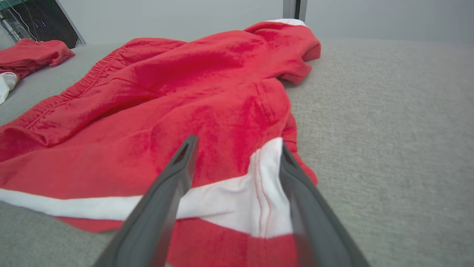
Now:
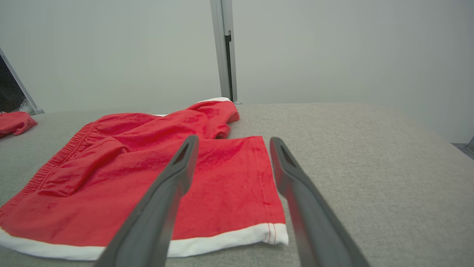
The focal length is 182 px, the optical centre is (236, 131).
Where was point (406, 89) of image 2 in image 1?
out of view
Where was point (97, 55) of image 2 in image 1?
out of view
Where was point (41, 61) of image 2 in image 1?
out of view
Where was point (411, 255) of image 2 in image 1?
out of view
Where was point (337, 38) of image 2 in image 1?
out of view
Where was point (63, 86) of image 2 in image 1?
[106, 19]
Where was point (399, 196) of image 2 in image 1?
out of view
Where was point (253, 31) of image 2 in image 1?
out of view
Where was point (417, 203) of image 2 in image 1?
out of view
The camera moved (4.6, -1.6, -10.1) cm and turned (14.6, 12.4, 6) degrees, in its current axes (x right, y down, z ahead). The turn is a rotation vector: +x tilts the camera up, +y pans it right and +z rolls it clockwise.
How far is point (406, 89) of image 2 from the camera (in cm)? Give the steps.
In image 1: out of view, so can't triangulate
Depth ≈ 62.1 cm
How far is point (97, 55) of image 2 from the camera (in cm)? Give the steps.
In image 1: out of view, so can't triangulate
Depth ≈ 69.2 cm
